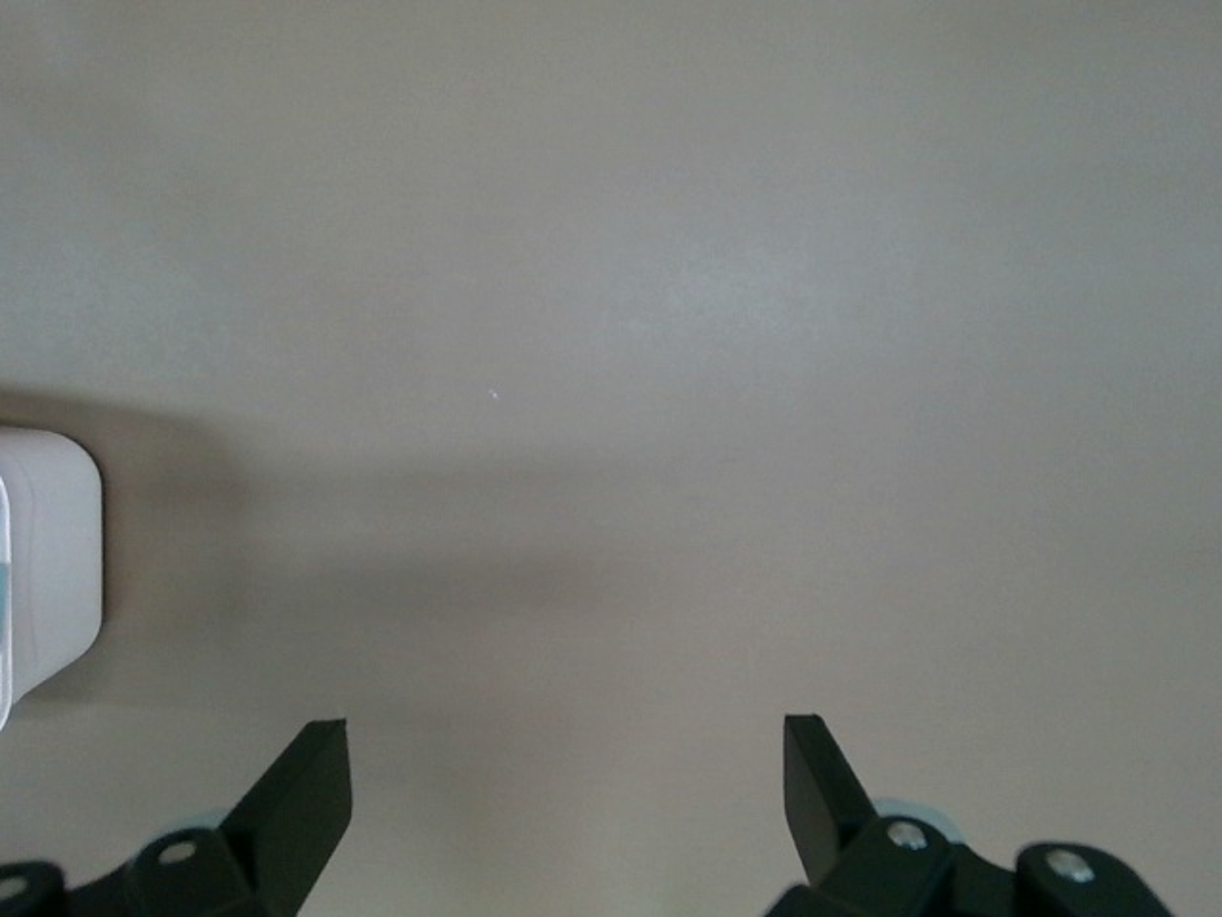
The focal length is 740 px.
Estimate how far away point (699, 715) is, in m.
0.633
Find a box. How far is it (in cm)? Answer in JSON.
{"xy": [48, 554], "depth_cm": 52.4}
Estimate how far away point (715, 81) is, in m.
0.569
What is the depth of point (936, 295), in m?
0.589
